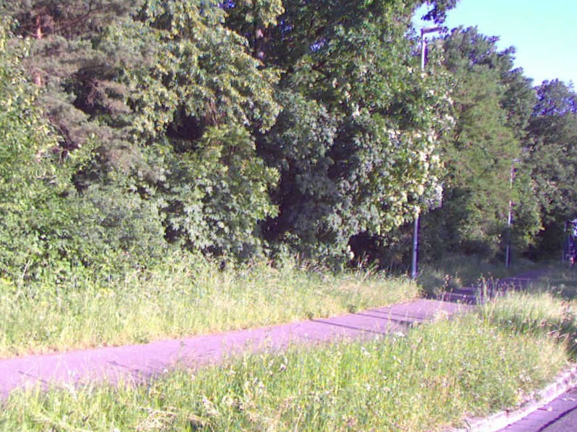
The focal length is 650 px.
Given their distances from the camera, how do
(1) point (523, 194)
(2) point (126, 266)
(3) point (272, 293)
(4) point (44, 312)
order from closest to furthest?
1. (4) point (44, 312)
2. (2) point (126, 266)
3. (3) point (272, 293)
4. (1) point (523, 194)

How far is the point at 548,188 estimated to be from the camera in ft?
217

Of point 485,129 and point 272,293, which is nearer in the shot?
point 272,293

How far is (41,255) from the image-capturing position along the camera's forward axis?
10.1 m

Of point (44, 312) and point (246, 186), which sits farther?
point (246, 186)

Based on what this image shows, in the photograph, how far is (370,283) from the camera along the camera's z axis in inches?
728

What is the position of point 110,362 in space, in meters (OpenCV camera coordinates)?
(-2.06, 1.64, 7.23)

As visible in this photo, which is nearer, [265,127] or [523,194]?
[265,127]

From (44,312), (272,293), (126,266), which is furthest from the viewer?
(272,293)

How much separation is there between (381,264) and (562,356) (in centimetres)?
1645

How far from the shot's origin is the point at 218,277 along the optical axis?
40.3 feet

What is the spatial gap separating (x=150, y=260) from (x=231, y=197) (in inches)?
159

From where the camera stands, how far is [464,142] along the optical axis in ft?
186

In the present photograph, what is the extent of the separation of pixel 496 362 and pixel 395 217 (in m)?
11.7

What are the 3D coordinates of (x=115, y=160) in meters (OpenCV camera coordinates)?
(-3.66, -1.16, 13.41)

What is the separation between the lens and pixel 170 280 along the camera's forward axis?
11480mm

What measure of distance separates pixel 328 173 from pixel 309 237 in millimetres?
1723

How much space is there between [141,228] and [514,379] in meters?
8.06

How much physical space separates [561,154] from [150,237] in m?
64.5

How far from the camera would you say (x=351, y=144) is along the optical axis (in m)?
18.2

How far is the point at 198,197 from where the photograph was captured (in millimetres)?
14407

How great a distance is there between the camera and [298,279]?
1487 centimetres

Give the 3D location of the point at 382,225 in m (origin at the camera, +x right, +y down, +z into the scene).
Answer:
(2.65, 0.31, 20.05)
